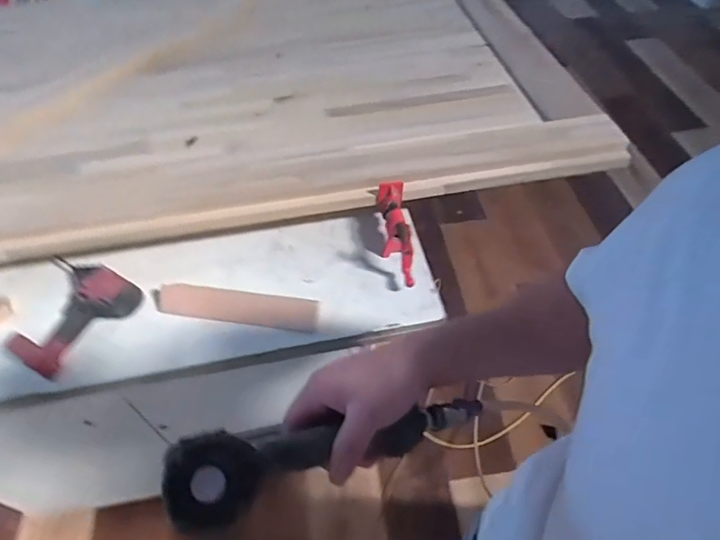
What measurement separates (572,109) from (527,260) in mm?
854

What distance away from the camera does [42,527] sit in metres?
1.235

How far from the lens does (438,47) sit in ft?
4.076

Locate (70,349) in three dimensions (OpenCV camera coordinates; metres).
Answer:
(-0.466, 0.127, 0.789)

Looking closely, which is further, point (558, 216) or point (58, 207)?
point (558, 216)

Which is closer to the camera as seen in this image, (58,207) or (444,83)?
(58,207)

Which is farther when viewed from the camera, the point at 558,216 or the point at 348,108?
the point at 558,216

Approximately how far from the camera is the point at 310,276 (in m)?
0.887

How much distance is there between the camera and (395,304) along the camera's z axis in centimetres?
84.0

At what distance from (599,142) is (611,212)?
3.602 feet

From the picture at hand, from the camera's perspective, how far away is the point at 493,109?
1.041 metres

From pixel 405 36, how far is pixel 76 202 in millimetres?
910

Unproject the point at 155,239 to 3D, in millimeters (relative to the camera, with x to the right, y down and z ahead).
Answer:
(-376, -56, 899)

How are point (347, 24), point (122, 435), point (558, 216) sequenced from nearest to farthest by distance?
point (122, 435)
point (347, 24)
point (558, 216)

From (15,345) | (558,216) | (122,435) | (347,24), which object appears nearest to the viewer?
(15,345)

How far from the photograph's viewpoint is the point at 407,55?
4.046 ft

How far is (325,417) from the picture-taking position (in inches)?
14.77

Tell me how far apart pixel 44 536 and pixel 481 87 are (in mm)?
1522

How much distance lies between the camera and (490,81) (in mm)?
1120

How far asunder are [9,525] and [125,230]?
105.8cm

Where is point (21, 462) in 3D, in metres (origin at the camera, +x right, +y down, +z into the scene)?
(-0.694, 0.395, 1.004)

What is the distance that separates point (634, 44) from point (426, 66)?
1704mm

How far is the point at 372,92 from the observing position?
1.098 meters
